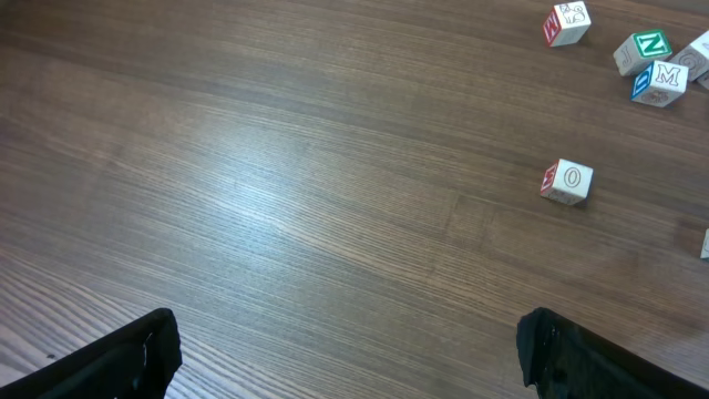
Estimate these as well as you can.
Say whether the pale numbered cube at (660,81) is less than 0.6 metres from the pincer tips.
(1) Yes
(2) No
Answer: 1
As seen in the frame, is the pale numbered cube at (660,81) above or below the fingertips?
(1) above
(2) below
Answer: 1
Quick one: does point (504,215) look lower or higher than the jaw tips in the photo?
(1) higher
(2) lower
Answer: 1
